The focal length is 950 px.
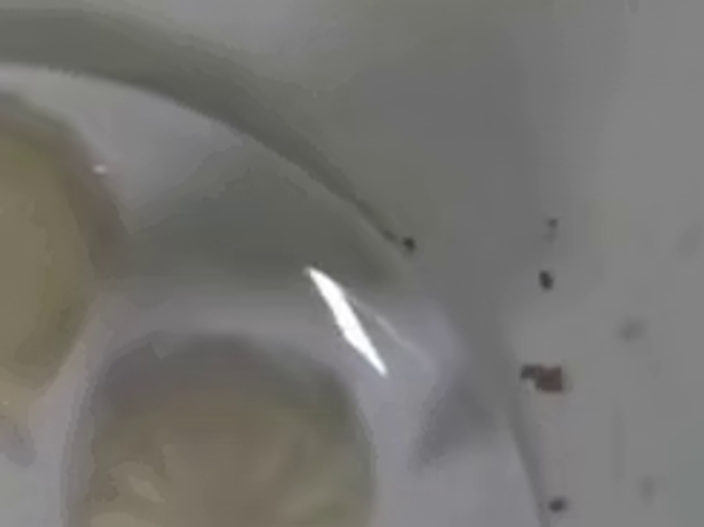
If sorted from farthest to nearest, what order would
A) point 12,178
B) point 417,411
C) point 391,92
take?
point 391,92 > point 417,411 > point 12,178

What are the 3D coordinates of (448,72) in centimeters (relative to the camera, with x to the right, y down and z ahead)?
(2.7, -5.7, 30.3)

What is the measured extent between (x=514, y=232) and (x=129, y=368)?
125mm

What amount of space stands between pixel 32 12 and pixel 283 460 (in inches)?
5.80

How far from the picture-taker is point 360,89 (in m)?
0.29

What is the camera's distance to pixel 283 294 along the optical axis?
0.863 feet

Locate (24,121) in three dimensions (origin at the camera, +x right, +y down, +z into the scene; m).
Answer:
(-0.085, -0.037, 0.241)

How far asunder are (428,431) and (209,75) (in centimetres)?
12.1

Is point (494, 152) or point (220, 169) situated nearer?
point (220, 169)

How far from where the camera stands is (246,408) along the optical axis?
0.867ft

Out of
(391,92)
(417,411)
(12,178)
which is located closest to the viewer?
(12,178)

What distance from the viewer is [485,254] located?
30.0cm

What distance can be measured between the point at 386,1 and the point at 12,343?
0.495 feet

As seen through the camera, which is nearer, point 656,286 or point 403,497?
point 403,497

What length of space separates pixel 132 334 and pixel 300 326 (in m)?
0.05

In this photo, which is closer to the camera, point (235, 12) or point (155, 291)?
point (155, 291)

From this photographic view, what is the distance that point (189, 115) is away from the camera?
25.0 cm

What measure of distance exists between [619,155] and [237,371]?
13.9cm

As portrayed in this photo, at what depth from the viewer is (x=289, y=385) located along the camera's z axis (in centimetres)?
26.6

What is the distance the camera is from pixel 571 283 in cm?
30.7

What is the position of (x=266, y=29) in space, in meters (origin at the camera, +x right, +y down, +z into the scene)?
(-0.026, -0.069, 0.288)

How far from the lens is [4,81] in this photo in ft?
0.78

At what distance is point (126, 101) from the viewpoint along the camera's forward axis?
0.25 metres
